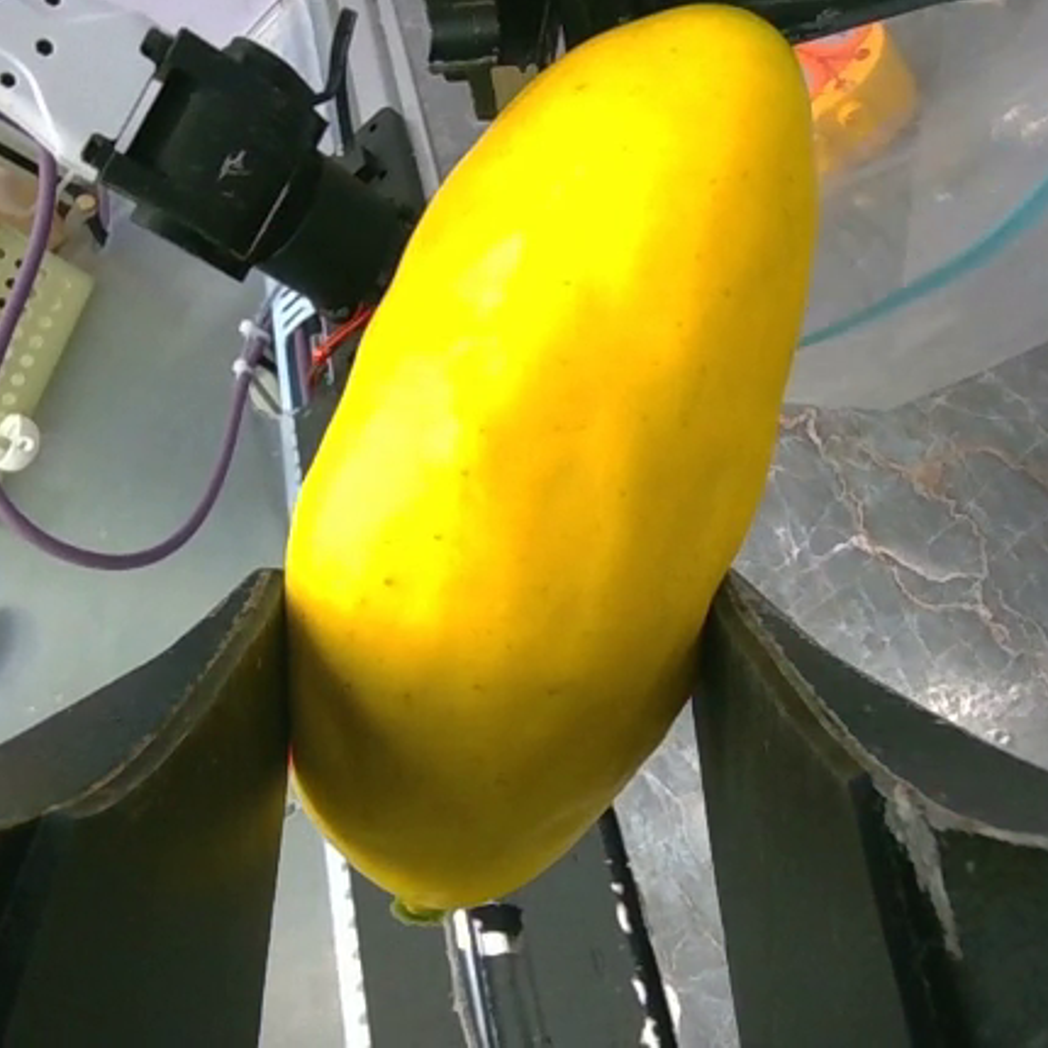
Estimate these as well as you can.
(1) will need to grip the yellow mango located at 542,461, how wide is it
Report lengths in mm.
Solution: 50
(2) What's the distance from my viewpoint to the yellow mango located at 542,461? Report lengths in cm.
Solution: 11.1
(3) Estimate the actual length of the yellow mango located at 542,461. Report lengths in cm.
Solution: 11.3
